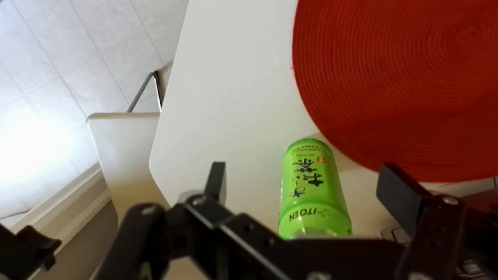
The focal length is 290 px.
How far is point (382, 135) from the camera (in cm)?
35.5
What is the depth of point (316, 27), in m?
0.324
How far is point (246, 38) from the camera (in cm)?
34.2
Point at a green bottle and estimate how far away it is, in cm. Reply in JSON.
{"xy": [313, 210], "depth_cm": 23.9}
